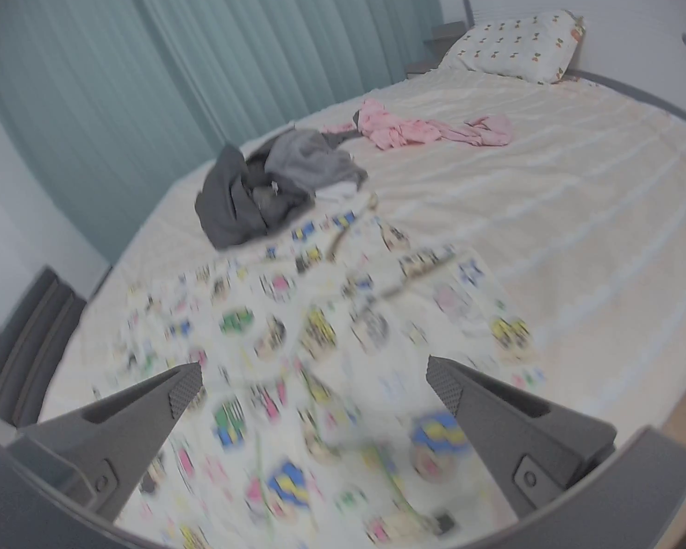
Operator: the surface at <341, 120> further than 160 centimeters from cam
Robot: no
Operator: What is the Euclidean distance between the surface at <246, 132> and the surface at <341, 120>?
Robot: 86.3 centimeters
Operator: What's the z-distance of the surface at <526, 219> from the camera?
Robot: 26.8 centimeters
Operator: camera-to-surface at <246, 132> minus camera-to-surface at <331, 400>?
Robot: 110.9 centimeters
Operator: How far is the surface at <263, 66> away from the surface at <526, 219>?
Robot: 156.7 centimeters
Operator: Estimate how far from the lens the surface at <263, 66> is.
Robot: 105.9 centimeters
Operator: Please compare the surface at <261, 464> and the surface at <165, 181> and say which is nearer to the camera.
Robot: the surface at <261, 464>
Operator: Please estimate how far the surface at <261, 464> lies from the surface at <331, 400>.
Robot: 8.7 centimeters
